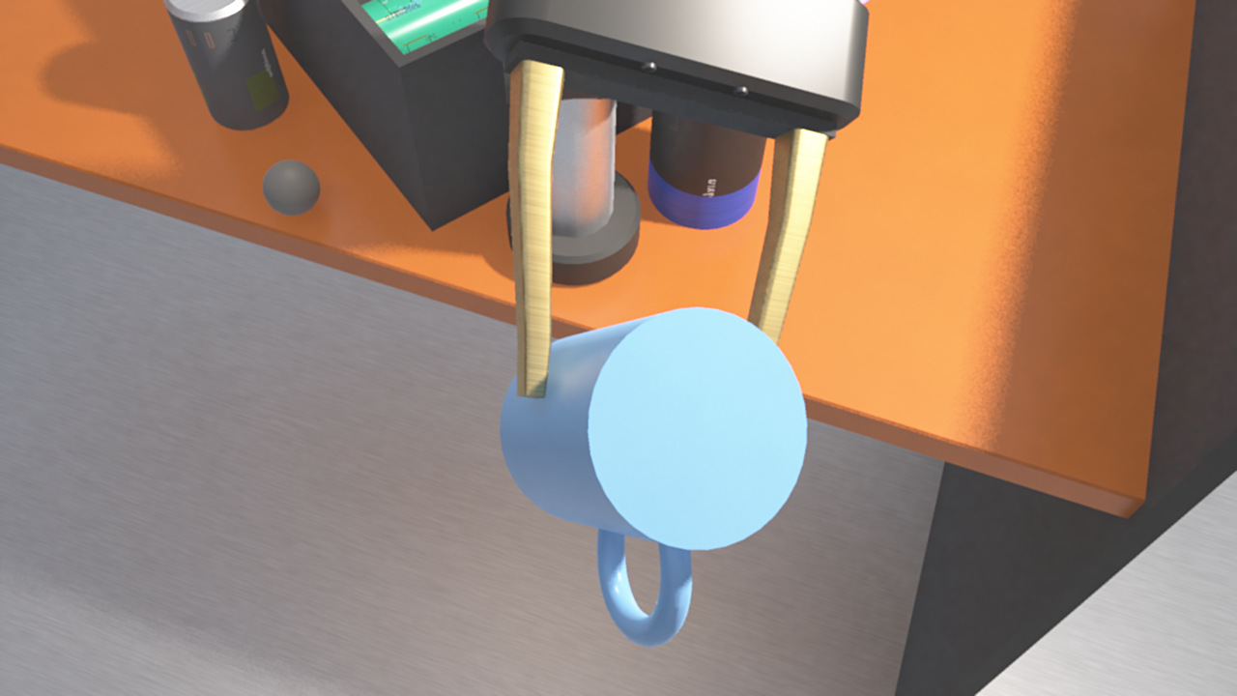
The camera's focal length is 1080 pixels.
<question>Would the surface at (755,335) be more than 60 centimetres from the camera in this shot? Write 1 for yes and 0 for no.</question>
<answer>0</answer>
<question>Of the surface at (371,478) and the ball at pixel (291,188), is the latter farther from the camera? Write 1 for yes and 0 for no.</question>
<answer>0</answer>
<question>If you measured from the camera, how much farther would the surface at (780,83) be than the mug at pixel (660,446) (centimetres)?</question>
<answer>5.6 centimetres</answer>
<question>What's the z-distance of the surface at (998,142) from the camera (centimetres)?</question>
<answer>90.1 centimetres</answer>
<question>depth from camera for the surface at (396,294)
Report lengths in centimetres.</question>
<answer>174.8 centimetres</answer>
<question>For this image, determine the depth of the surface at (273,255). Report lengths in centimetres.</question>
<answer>178.4 centimetres</answer>
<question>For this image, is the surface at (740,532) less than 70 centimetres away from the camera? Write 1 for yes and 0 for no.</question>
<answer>1</answer>
